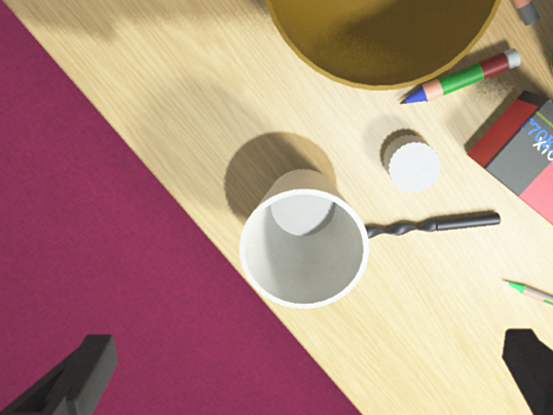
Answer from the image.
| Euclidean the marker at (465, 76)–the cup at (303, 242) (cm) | 16.5 |
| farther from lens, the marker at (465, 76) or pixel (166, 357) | pixel (166, 357) |
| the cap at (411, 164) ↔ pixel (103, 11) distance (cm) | 23.6 |
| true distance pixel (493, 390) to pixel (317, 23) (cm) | 34.0 |
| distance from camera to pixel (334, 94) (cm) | 37.8 |
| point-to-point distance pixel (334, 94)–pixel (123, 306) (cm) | 119.1 |
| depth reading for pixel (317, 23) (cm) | 34.9 |
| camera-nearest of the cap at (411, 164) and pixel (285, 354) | cap at (411, 164) |
